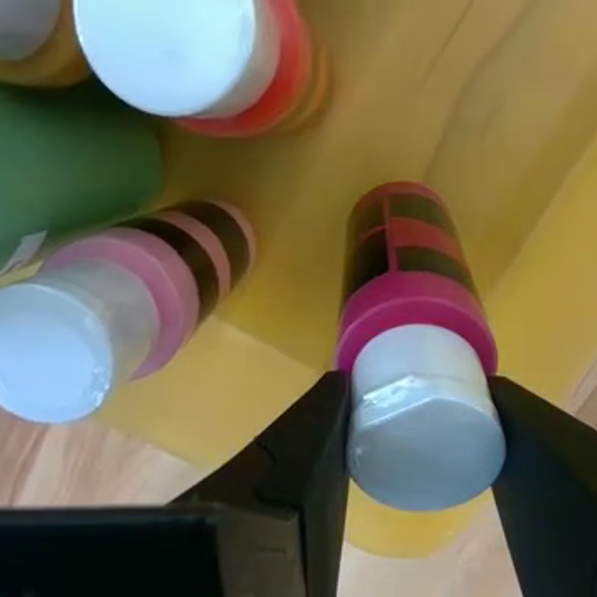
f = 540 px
In the real world, how wide is the pink-banded paint bottle @ (417,345), in m? Just the number.
=> 0.030
